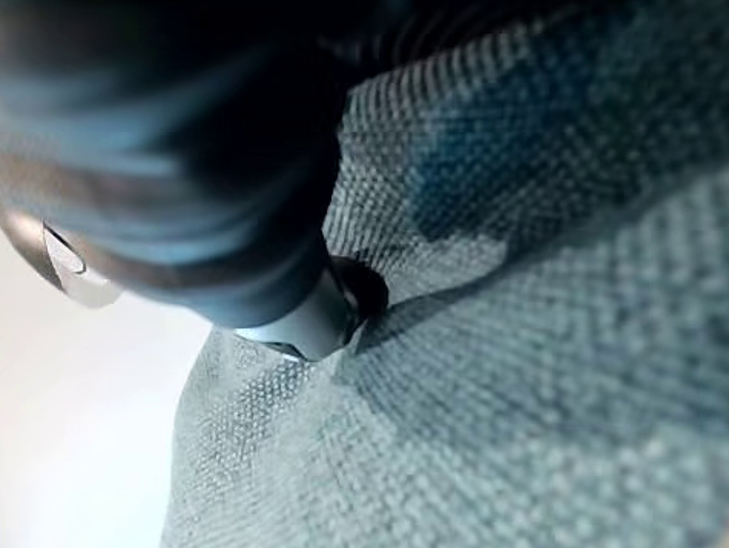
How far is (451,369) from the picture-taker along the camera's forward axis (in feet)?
0.257

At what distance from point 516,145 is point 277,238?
40 millimetres

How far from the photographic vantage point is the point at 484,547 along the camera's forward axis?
0.214 feet

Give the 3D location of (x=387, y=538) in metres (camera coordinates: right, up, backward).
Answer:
(0.004, -0.044, -0.077)

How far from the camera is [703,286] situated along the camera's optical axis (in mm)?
57

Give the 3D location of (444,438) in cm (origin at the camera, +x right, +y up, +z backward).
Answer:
(1.3, -2.6, -7.6)

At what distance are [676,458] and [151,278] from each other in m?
0.074

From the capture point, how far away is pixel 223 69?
2.12 inches

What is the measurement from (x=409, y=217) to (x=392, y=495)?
1.98 inches

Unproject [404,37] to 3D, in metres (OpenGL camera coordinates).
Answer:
(0.006, 0.036, -0.080)

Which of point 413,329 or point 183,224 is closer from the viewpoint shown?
point 183,224

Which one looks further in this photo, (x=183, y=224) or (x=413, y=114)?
(x=413, y=114)

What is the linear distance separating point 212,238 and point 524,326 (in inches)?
1.84

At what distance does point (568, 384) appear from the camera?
6.5 centimetres

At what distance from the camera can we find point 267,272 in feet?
0.259

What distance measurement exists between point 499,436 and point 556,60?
54 mm

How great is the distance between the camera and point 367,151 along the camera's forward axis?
3.72 inches

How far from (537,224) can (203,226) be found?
0.163ft

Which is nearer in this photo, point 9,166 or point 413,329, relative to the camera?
point 9,166

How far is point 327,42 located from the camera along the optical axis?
0.065 metres

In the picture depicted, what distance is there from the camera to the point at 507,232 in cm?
8.1
